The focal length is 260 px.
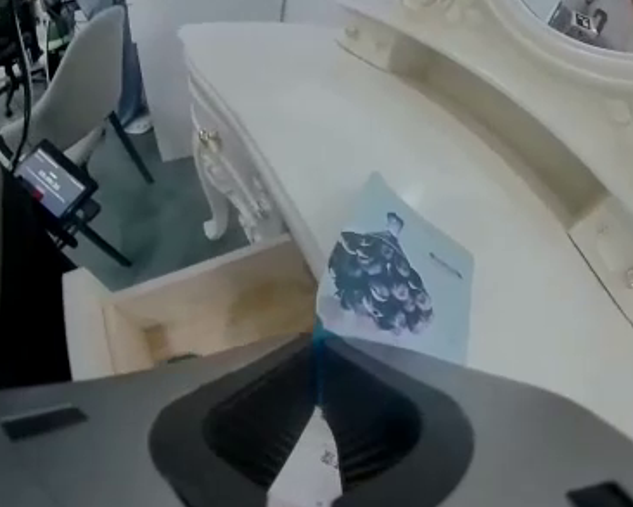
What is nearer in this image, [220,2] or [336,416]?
[336,416]

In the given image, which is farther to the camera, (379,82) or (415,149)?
(379,82)

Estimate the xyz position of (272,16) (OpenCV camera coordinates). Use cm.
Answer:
(-18.9, -95.3, 79.6)

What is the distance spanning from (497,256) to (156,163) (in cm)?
139.4

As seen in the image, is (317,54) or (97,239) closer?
(317,54)

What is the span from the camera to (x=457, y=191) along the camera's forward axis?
244mm

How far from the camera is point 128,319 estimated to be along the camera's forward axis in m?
0.216

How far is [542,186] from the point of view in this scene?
303 millimetres

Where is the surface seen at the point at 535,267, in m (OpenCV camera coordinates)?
(0.212, 0.021, 0.214)

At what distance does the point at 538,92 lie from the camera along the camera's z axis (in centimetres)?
27.2

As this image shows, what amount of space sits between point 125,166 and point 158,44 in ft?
2.064

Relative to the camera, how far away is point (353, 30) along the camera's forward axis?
373mm

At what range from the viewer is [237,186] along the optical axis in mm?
375

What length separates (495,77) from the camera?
248 millimetres

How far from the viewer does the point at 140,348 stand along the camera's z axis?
0.229 metres

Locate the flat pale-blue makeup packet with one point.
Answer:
[400, 270]

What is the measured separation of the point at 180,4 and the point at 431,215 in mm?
1105

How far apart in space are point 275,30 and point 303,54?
0.503ft
